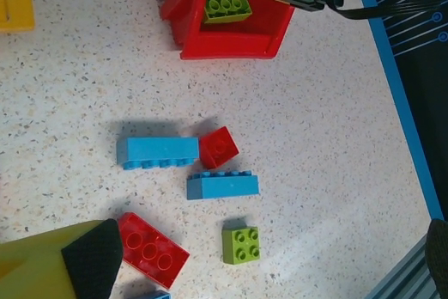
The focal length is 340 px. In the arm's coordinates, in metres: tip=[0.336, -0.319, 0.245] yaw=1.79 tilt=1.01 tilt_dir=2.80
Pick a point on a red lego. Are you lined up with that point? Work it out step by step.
Red lego: pixel (150, 252)
Spot straight below the gripper: (84, 230)
Offset right in the image ≈ 0.047 m
Offset up in the image ≈ -0.017 m
Image right, in the arm's axes = (cos(yaw), sin(yaw)) = (cos(1.79), sin(1.79)) = (-0.217, 0.976)
Image up, in the arm's axes = (-sin(yaw), cos(yaw)) = (-0.976, -0.217)
Move = offset right × image right + offset up × image up = 0.047 × (-0.217, 0.976) + (-0.017) × (-0.976, -0.217) = (0.006, 0.050) m
Goal = tip + move = (0.336, -0.319) + (0.006, 0.050) = (0.342, -0.269) m
Length of the move = √(0.006² + 0.050²) = 0.050 m
Lined up (within 0.02 m)? 0.050 ≥ 0.02, so no
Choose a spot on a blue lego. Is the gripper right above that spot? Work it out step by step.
Blue lego: pixel (207, 185)
Spot straight below the gripper: (84, 230)
Offset right in the image ≈ 0.088 m
Offset up in the image ≈ 0.040 m
Image right, in the arm's axes = (cos(yaw), sin(yaw)) = (cos(1.79), sin(1.79)) = (-0.217, 0.976)
Image up, in the arm's axes = (-sin(yaw), cos(yaw)) = (-0.976, -0.217)
Move = offset right × image right + offset up × image up = 0.088 × (-0.217, 0.976) + 0.040 × (-0.976, -0.217) = (-0.058, 0.077) m
Goal = tip + move = (0.336, -0.319) + (-0.058, 0.077) = (0.278, -0.242) m
Length of the move = √((-0.058)² + 0.077²) = 0.096 m
Lined up (within 0.02 m)? 0.096 ≥ 0.02, so no
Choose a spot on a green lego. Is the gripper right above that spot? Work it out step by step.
Green lego: pixel (239, 241)
Spot straight below the gripper: (84, 230)
Offset right in the image ≈ 0.134 m
Offset up in the image ≈ -0.009 m
Image right, in the arm's axes = (cos(yaw), sin(yaw)) = (cos(1.79), sin(1.79)) = (-0.217, 0.976)
Image up, in the arm's axes = (-sin(yaw), cos(yaw)) = (-0.976, -0.217)
Move = offset right × image right + offset up × image up = 0.134 × (-0.217, 0.976) + (-0.009) × (-0.976, -0.217) = (-0.020, 0.133) m
Goal = tip + move = (0.336, -0.319) + (-0.020, 0.133) = (0.316, -0.186) m
Length of the move = √((-0.020)² + 0.133²) = 0.134 m
Lined up (within 0.02 m)? 0.134 ≥ 0.02, so no
